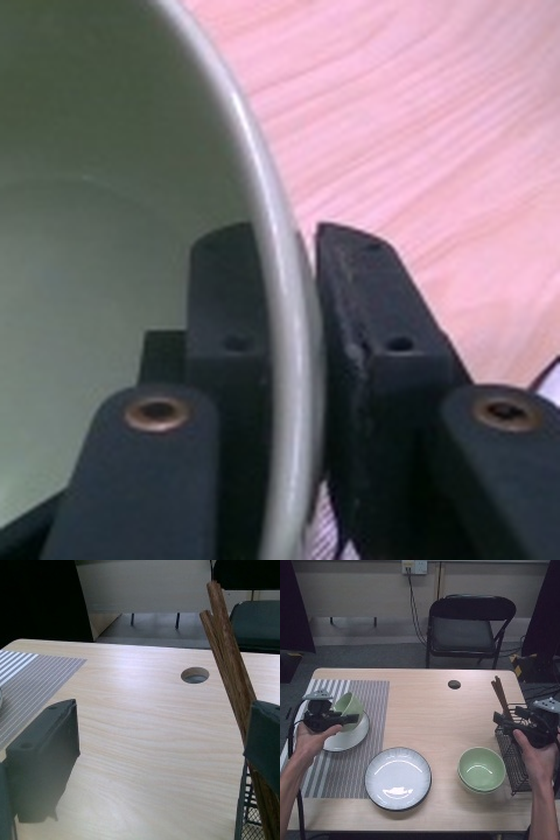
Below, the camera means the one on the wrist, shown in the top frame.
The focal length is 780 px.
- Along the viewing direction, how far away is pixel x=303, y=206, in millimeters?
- 301 millimeters
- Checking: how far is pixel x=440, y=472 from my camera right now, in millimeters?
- 73 millimeters
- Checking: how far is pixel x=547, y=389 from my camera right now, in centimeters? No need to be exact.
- 23 centimeters
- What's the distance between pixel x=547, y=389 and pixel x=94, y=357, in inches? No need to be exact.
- 6 inches
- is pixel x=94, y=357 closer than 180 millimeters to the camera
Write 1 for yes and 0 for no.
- 1
